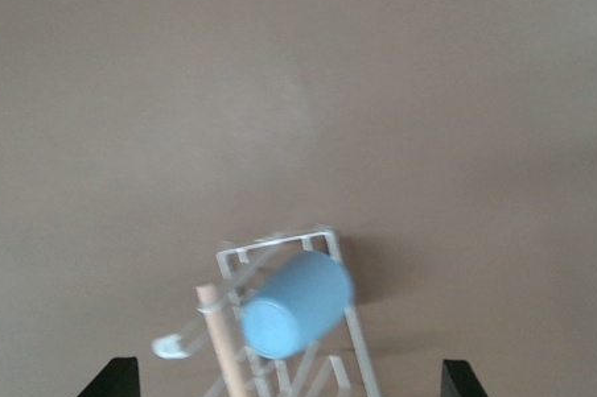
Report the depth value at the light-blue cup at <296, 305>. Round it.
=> 41 cm.
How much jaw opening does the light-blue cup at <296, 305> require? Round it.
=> 7 cm.
